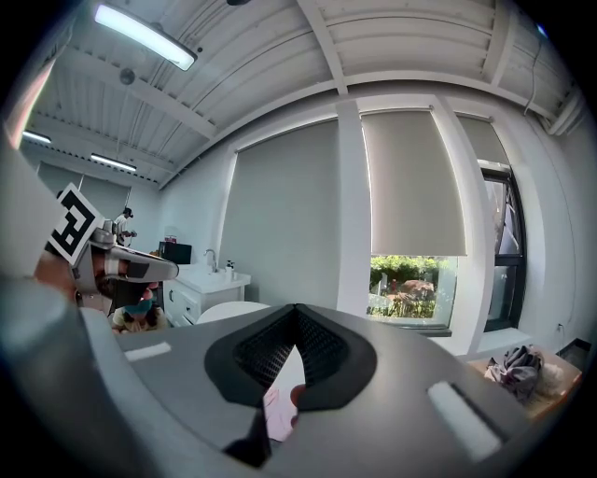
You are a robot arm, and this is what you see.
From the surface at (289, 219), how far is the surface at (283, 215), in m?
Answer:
Around 0.092 metres
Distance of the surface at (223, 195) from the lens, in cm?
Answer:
Around 175.9 centimetres
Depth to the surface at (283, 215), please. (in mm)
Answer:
Around 1367 millimetres
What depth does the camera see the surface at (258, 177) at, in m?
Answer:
Around 1.588 metres
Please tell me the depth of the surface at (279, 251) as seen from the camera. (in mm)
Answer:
Around 1333 millimetres
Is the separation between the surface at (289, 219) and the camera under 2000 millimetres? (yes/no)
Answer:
Yes
